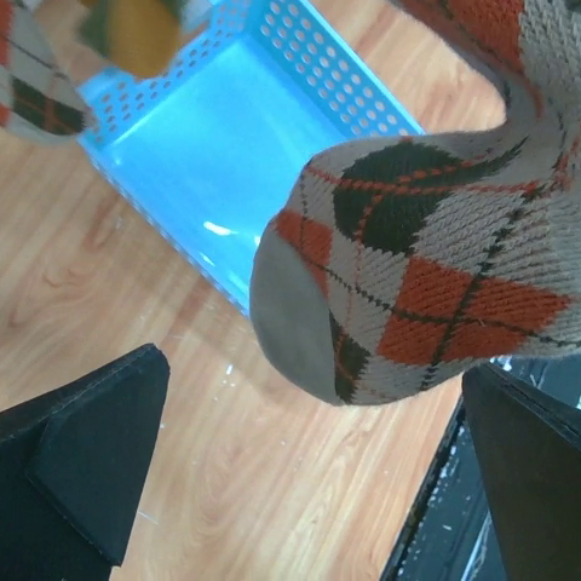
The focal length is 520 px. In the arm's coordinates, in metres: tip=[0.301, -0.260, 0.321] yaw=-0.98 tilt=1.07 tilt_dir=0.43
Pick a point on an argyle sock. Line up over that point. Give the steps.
Argyle sock: at (459, 251)
Going straight down, the gripper lands at: (310, 360)
Gap right in the image: about 0.009 m
Gap up in the image: about 0.018 m
Image right, in the arm's axes = (cos(yaw), sin(yaw)) = (cos(-0.98), sin(-0.98)) = (0.557, -0.830)
Image up, in the arm's axes = (-sin(yaw), cos(yaw)) = (0.830, 0.557)
Move = gap right * image right + gap up * image up = 0.009 * (0.557, -0.830) + 0.018 * (0.830, 0.557) = (0.020, 0.003) m
Goal = tip + move = (0.301, -0.260) + (0.020, 0.003) = (0.321, -0.257) m
Length of the move = sqrt(0.020^2 + 0.003^2) = 0.02022 m
Lined up to begin with (within 0.02 m)? 0.02022 >= 0.02, so no
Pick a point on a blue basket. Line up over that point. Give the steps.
Blue basket: at (202, 142)
Going straight down, the gripper lands at: (310, 360)
Gap right in the image: about -0.017 m
Gap up in the image: about 0.202 m
Image right, in the arm's axes = (cos(yaw), sin(yaw)) = (cos(-0.98), sin(-0.98)) = (0.557, -0.830)
Image up, in the arm's axes = (-sin(yaw), cos(yaw)) = (0.830, 0.557)
Move = gap right * image right + gap up * image up = -0.017 * (0.557, -0.830) + 0.202 * (0.830, 0.557) = (0.158, 0.127) m
Goal = tip + move = (0.301, -0.260) + (0.158, 0.127) = (0.459, -0.133) m
Length of the move = sqrt(0.158^2 + 0.127^2) = 0.203 m
Lined up to begin with (within 0.02 m)? 0.203 >= 0.02, so no
